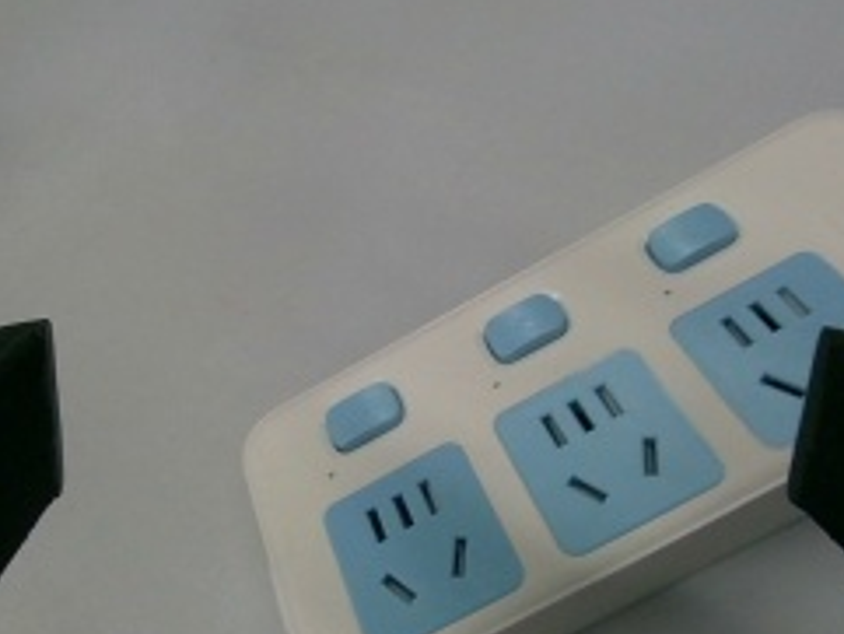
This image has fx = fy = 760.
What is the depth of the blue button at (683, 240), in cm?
16.6
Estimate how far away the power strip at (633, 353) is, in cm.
15.7
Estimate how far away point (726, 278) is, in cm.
15.9
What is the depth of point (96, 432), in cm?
24.9
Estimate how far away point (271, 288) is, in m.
0.252
